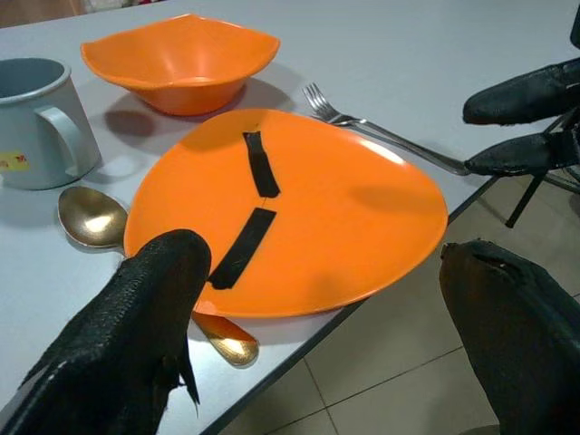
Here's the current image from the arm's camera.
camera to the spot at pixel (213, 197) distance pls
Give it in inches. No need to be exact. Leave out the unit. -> 11
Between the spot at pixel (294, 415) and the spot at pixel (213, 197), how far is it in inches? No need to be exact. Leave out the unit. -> 26
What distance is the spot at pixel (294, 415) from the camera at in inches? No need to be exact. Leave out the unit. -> 31
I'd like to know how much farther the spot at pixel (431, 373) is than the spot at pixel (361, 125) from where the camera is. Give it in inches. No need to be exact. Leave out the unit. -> 18
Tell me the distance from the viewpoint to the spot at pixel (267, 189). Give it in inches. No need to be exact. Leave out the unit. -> 12
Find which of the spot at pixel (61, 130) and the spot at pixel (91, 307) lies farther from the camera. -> spot at pixel (61, 130)
